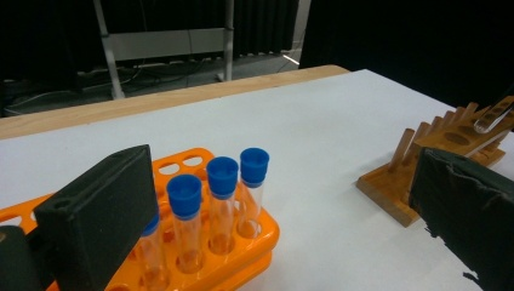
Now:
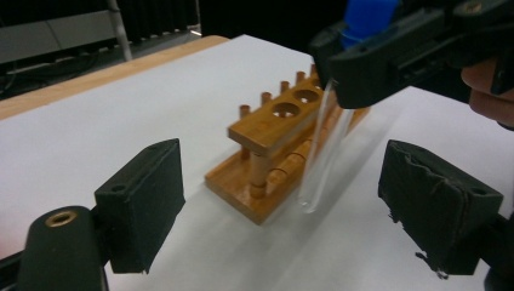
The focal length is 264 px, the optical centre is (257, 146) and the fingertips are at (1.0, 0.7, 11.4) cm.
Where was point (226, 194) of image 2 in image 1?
[377, 196]
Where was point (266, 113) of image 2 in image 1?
[440, 137]
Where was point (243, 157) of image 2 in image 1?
[390, 169]
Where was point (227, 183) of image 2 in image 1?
[379, 187]
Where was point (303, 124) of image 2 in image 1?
[472, 152]
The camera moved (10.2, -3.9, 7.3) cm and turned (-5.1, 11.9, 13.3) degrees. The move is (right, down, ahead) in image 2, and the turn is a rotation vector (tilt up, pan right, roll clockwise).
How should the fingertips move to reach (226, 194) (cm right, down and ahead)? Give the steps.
Match in image 1: (377, 196)
Lens distortion: small
Without the rotation = (377, 196) rotated by (5.1, -11.9, -13.3) degrees = (320, 149)
Disparity in x = 320 - 226 = 94 px
Pixels from centre = 320 - 257 = 63 px
Depth = (focal length · move right - pixels from centre · move ahead) / disparity = (264 · 10.2 - 63 · 7.3) / 94 = (2692.8 - 459.9) / 94 = 2232.9 / 94 = 23.8 cm
Right of the camera = (x - centre x) · depth / focal length = (226 - 257) · 23.8 / 264 = -2.8 cm
Down from the camera = (y - centre y) · depth / focal length = (194 - 146) · 23.8 / 264 = 4.3 cm
From the fingertips = (right, down, depth) - fingertips = (-2.8, 4.3, 23.8) - (1.0, 0.7, 11.4) = (-3.8, 3.6, 12.4) cm
Between the fingers? no
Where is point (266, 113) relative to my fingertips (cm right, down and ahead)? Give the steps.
Match in image 1: (440, 137)
Lens distortion: small
Without the rotation = (440, 137) rotated by (5.1, -11.9, -13.3) degrees = (362, 84)
Disparity in x = 362 - 266 = 96 px
Pixels from centre = 362 - 257 = 105 px
Depth = (focal length · move right - pixels from centre · move ahead) / disparity = (264 · 10.2 - 105 · 7.3) / 96 = (2692.8 - 766.5) / 96 = 1926.3 / 96 = 20.1 cm
Right of the camera = (x - centre x) · depth / focal length = (266 - 257) · 20.1 / 264 = 0.7 cm
Down from the camera = (y - centre y) · depth / focal length = (113 - 146) · 20.1 / 264 = -2.5 cm
From the fingertips = (right, down, depth) - fingertips = (0.7, -2.5, 20.1) - (1.0, 0.7, 11.4) = (-0.3, -3.2, 8.7) cm
Between the fingers? no
